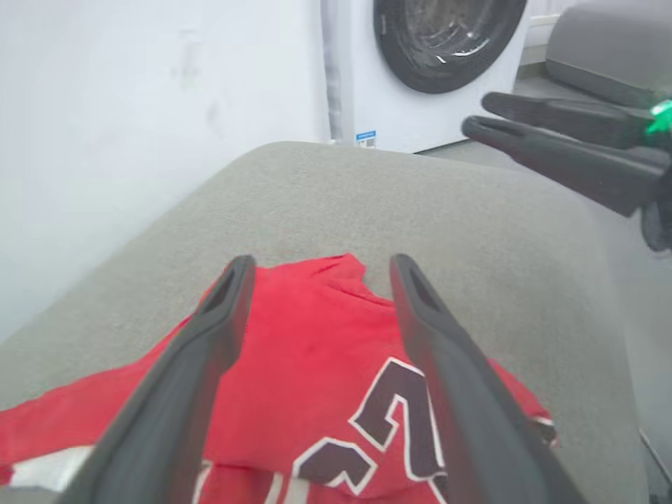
(1) Checking: how far is the spot at <227, 142> from my camera right now?
A. 45.4 centimeters
B. 66.3 centimeters
C. 96.9 centimeters
Solution: B
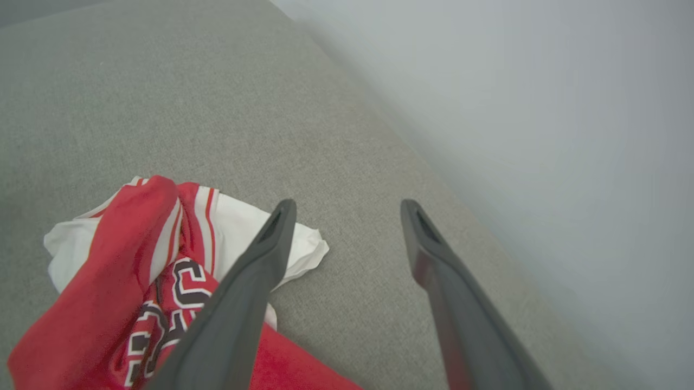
(2) Checking: how far is the spot at <213, 240> from my camera right now?
A. 51.0 centimeters
B. 77.7 centimeters
C. 22.0 centimeters
D. 33.5 centimeters
Solution: C
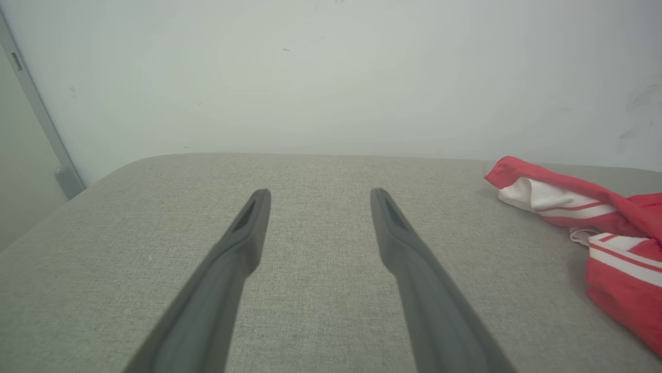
(3) Checking: how far is the spot at <579, 102> from my camera right now?
A. 37.9 centimeters
B. 55.5 centimeters
C. 17.6 centimeters
D. 25.8 centimeters
Solution: B
